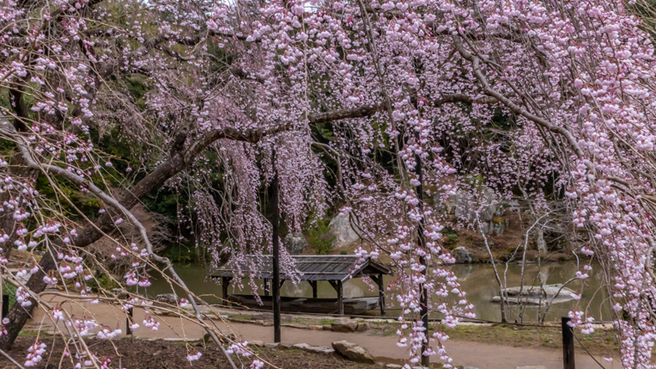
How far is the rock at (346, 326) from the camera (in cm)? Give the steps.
Opposite edges: (330, 326), (358, 325)
Actual size ≈ 36.0 cm
Apparent size = √((358 - 330)² + (326 - 325)²) = 28 px
Focal length ≈ 510 px
Distance from the camera = focal length × actual size / apparent size = 510 × 36.0 / 28 = 655.7 cm
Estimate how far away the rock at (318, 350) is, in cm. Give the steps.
Opposite edges: (306, 348), (334, 351)
Actual size ≈ 29.5 cm
Apparent size = √((334 - 306)² + (351 - 348)²) = 28 px
Distance from the camera = focal length × actual size / apparent size = 510 × 29.5 / 28 = 537.3 cm
